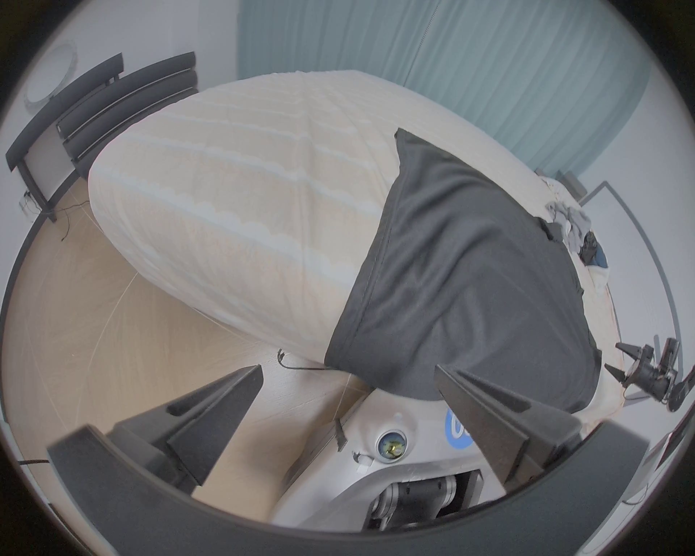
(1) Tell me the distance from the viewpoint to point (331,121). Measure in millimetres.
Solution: About 256 mm
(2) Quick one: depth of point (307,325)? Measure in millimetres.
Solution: About 156 mm
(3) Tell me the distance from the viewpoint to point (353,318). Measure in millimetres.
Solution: About 144 mm
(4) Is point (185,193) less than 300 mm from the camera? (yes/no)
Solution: Yes
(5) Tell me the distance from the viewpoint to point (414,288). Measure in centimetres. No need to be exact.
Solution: About 15 cm
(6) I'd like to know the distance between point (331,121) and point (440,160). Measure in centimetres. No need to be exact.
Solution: About 20 cm
